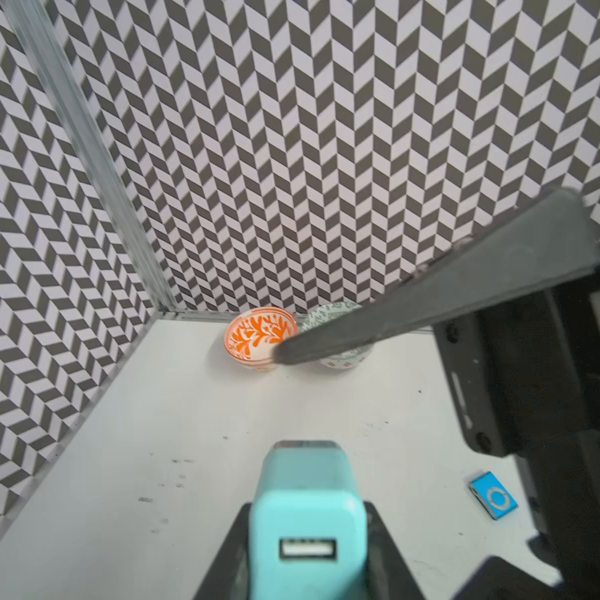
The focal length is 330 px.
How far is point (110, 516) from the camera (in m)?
0.414
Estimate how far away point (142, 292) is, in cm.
66.0
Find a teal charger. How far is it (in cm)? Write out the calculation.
Pixel: (307, 519)
Edges: (249, 520), (366, 520)
Apparent size = 366 - 249 = 117 px
Actual size ≈ 2.6 cm
Distance = focal length · actual size / apparent size = 330 · 2.6 / 117 = 7.3 cm
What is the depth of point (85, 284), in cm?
53.8
